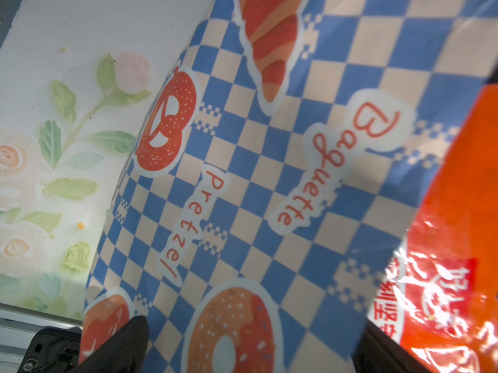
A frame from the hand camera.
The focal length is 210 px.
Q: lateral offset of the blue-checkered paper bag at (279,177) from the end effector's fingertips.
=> right: 1.1 centimeters
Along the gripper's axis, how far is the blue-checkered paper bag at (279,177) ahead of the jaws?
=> 0.9 centimeters
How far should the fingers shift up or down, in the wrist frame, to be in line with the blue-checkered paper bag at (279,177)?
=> up: 6.0 centimeters
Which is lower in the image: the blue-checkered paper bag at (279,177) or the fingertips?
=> the fingertips
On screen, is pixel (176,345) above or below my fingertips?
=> below
